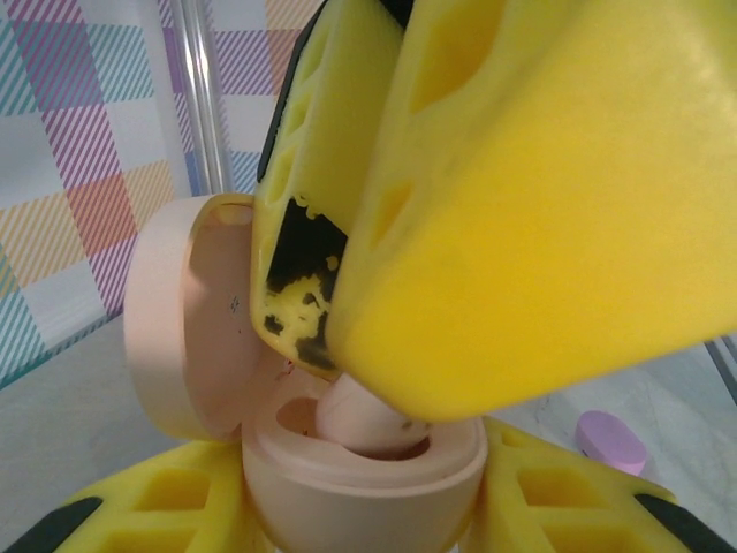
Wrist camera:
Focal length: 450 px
How much distance separates the camera from the surface at column 160, row 437 in millimeters? Number only. 408
How much greater is the camera distance to the surface at column 35, row 74 than to the surface at column 172, row 361 in millimeters? Number only. 429
Has the surface at column 35, row 61 got more than 200 mm of space between it and the camera? True or false? true
